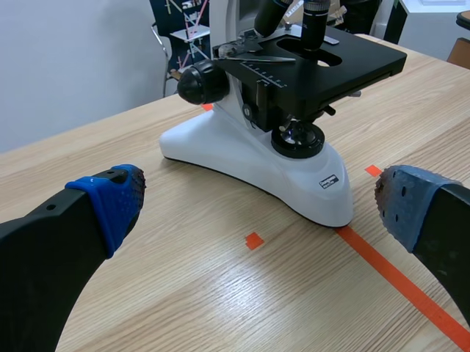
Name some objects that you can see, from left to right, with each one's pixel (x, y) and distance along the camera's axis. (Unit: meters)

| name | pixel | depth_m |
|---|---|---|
| black chair | [170, 15] | 1.292 |
| orange tape | [253, 240] | 0.351 |
| white and black microscope | [268, 83] | 0.243 |
| orange tape | [373, 170] | 0.427 |
| orange tape | [446, 323] | 0.275 |

